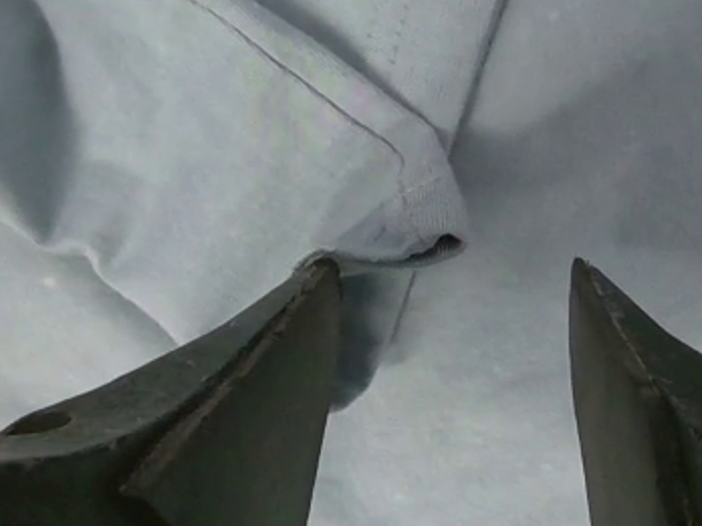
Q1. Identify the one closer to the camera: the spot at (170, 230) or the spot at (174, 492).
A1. The spot at (174, 492).

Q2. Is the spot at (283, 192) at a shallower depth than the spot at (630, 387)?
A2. No.

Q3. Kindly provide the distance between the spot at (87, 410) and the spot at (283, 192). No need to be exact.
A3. About 4 in.

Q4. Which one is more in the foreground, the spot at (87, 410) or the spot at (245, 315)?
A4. The spot at (87, 410).

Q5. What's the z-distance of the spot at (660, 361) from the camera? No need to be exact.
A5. About 4 in.

